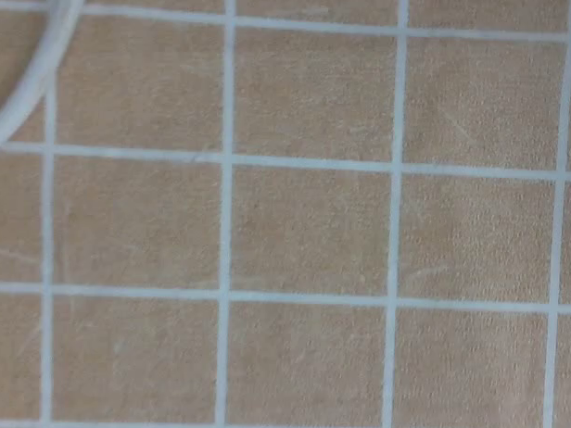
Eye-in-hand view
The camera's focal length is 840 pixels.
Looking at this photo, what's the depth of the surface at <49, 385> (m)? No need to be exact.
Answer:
0.24 m
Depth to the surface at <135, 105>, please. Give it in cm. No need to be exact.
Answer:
24 cm
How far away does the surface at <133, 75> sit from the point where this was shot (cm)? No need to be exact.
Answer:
24 cm
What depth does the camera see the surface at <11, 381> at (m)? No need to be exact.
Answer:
0.24 m
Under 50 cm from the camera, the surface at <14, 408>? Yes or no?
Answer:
Yes
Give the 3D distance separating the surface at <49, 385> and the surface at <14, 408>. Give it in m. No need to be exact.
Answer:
0.01 m
